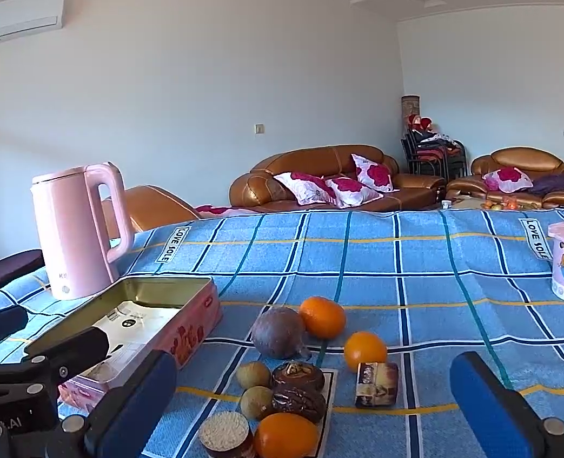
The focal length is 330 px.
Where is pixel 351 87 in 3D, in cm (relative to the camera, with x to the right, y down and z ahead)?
(77.7, -167.7, 359.8)

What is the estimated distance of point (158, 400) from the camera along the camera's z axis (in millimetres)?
89

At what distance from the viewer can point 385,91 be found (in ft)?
13.045

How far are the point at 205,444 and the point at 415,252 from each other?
0.380 metres

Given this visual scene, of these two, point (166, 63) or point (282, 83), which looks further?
point (282, 83)

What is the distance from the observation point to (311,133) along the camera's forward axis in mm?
3313

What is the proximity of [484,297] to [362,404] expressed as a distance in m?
0.211

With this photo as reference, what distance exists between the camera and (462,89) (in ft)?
11.792

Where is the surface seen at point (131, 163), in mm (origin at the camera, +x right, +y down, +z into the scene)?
(-1134, -507, 2289)

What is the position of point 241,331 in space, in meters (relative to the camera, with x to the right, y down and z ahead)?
(-0.044, 0.108, 0.339)

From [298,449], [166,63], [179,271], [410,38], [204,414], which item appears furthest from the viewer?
[410,38]

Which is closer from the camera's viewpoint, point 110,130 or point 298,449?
point 298,449

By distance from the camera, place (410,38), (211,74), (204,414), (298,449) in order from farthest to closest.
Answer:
(410,38) → (211,74) → (204,414) → (298,449)

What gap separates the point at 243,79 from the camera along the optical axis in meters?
2.764

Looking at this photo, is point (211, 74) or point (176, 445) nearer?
point (176, 445)

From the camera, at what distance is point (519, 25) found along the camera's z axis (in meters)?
2.730

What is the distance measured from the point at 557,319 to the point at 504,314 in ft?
0.224

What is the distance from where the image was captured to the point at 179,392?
0.249 m

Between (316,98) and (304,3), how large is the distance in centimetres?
114.8

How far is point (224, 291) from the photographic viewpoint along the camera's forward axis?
442mm

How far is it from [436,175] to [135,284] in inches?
150.82

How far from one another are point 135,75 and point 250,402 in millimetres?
2618

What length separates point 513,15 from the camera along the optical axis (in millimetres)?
2736
